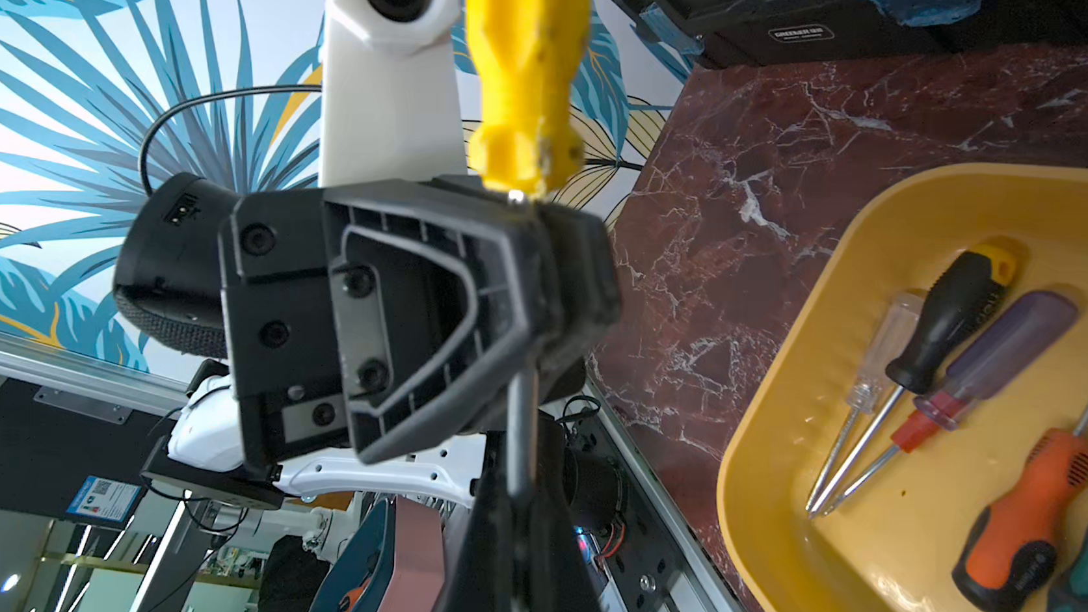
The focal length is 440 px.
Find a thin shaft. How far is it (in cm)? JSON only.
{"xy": [849, 423], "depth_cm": 28.3}
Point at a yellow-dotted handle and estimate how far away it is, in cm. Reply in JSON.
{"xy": [507, 8], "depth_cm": 6.2}
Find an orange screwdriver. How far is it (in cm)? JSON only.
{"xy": [1010, 553], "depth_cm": 19.6}
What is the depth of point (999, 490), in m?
0.221
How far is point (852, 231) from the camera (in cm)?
26.8
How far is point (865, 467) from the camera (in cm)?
27.2
